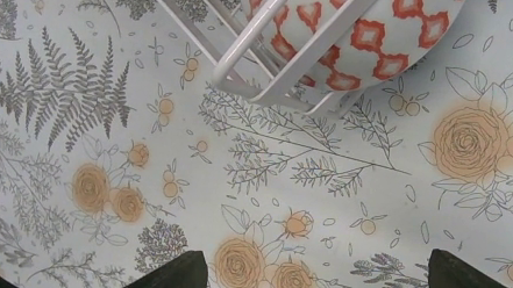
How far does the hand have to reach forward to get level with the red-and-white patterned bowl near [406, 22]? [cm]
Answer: 9.6 cm along the approach axis.
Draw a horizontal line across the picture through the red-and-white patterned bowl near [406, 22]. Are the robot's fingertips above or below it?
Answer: In the picture, the robot's fingertips are below the red-and-white patterned bowl near [406, 22].
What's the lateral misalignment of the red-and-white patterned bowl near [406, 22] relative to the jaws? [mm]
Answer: I'd say 36 mm right.
